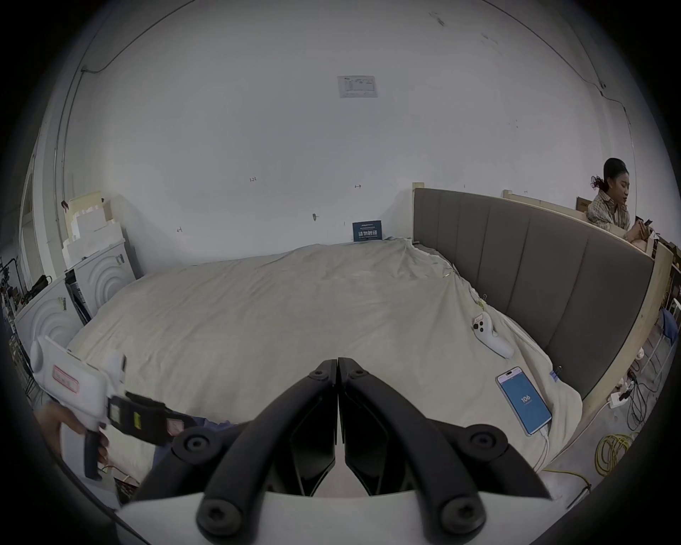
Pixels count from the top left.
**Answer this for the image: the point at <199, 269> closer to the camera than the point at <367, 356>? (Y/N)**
N

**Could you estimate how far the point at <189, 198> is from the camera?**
approx. 1028mm

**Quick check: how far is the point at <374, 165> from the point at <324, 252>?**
approx. 588mm

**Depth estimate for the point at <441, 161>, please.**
approx. 1045mm

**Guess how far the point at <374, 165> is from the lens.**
approx. 1054mm

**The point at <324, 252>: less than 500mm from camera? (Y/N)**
N

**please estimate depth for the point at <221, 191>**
approx. 1042mm

